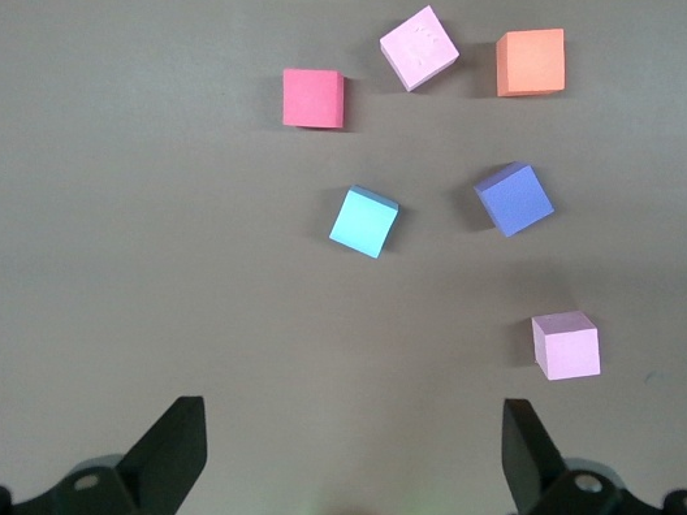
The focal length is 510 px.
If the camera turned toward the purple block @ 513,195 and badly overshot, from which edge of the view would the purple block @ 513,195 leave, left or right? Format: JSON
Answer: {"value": "left"}
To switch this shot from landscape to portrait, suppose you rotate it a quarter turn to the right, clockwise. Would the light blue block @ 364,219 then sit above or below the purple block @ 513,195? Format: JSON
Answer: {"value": "above"}
